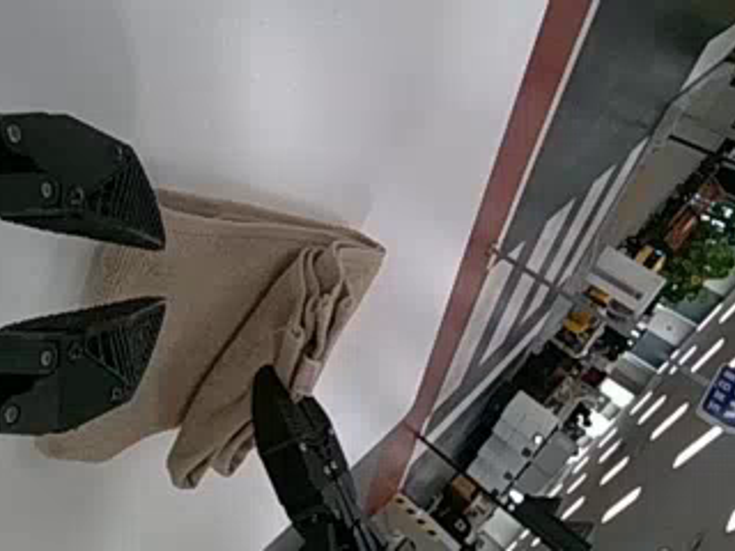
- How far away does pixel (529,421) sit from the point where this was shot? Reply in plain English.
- In camera coordinates, pixel (529,421) has a depth of 790 cm.
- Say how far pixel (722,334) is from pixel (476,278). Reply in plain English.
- The actual distance between pixel (722,334) and pixel (476,278) is close to 615 cm.
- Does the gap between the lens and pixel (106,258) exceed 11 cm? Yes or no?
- Yes
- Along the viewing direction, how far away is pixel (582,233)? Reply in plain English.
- The z-distance from the camera to pixel (582,233) is 572 cm.
